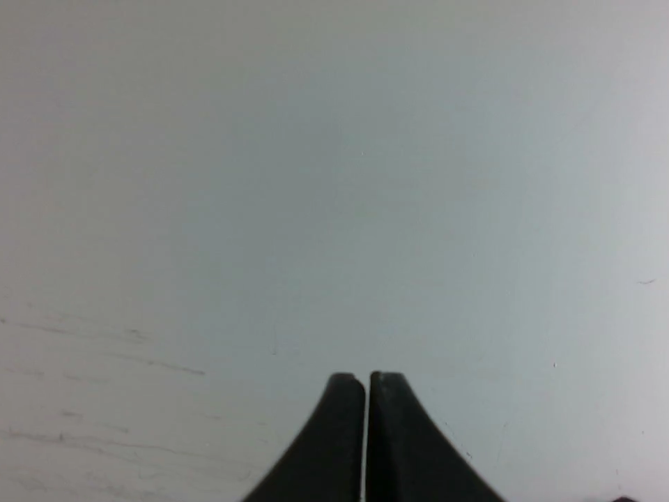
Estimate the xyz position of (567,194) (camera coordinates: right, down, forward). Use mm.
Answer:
(279, -68, 745)

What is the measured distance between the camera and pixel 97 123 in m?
0.727

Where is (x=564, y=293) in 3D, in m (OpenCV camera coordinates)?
(0.278, 0.051, 0.754)

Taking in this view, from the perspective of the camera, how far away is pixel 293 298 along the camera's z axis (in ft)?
2.440

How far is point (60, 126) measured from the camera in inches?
28.58

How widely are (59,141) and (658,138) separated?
0.696 m

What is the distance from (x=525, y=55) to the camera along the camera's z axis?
731 mm

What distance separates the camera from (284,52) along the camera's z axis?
28.62 inches

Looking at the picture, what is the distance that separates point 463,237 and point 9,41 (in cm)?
55.9

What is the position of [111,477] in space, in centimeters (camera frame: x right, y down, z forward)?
(-26.4, 26.9, 75.8)

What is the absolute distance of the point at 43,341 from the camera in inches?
29.13

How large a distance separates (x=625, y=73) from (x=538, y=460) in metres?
0.478

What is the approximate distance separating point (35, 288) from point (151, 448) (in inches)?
9.01

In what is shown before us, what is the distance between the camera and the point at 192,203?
734 mm

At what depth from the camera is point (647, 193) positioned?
0.747 meters

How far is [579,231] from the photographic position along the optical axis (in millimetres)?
748

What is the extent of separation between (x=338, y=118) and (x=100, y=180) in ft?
0.921

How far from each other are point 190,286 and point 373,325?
21.9 cm
